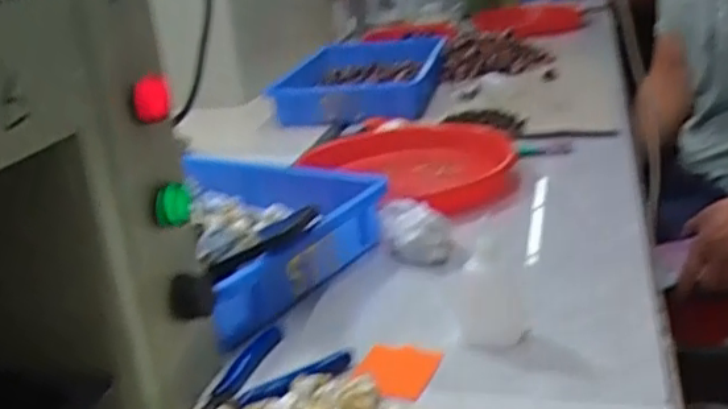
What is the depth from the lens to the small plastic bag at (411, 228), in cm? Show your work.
Opposite edges: (381, 231), (450, 231)
Physical span across the line of sight ~ 6.4 cm
Span in pixels = 450 - 381 = 69 px
Focal length ~ 760 px
Depth = focal length * physical span / span in pixels = 760 * 6.4 / 69 = 70.5 cm
